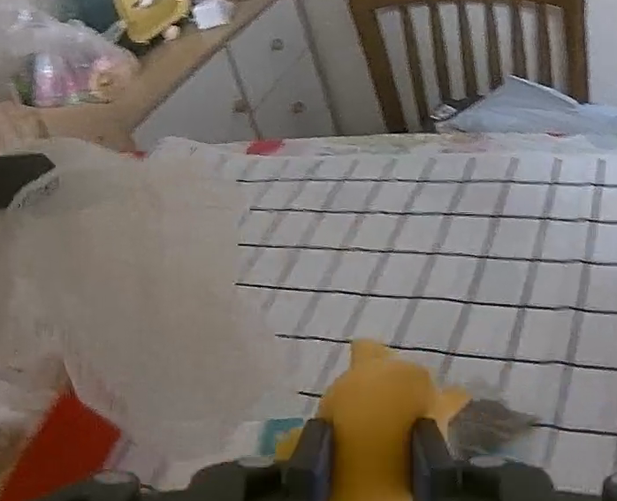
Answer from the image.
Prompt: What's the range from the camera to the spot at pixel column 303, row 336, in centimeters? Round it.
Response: Approx. 46 centimeters

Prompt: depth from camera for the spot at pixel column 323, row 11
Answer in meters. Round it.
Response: Approx. 1.28 meters

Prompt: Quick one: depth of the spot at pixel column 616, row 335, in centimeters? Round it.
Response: Approx. 37 centimeters

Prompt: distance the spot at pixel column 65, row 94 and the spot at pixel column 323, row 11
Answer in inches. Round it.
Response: Approx. 23 inches

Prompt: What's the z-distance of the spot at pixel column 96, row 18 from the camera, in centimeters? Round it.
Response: Approx. 102 centimeters

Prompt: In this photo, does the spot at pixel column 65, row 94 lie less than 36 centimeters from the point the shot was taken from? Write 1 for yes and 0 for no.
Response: 0

